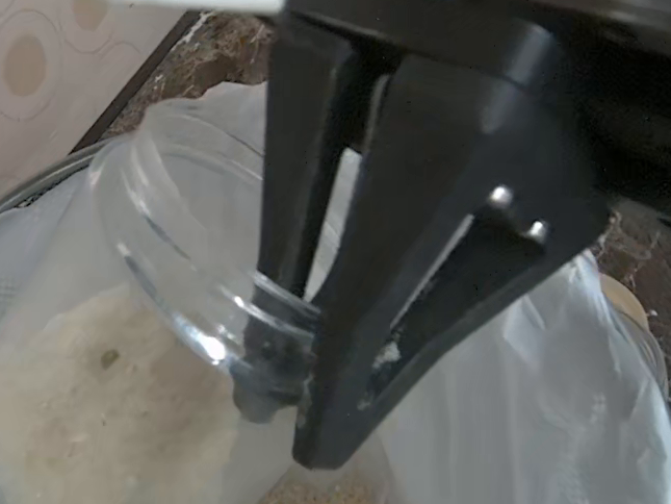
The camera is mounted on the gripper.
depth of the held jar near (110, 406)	0.160 meters
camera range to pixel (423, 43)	0.122 meters
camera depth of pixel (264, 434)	0.160 meters
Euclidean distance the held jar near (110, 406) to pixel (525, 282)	0.095 meters
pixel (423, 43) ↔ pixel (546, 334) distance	0.147 meters
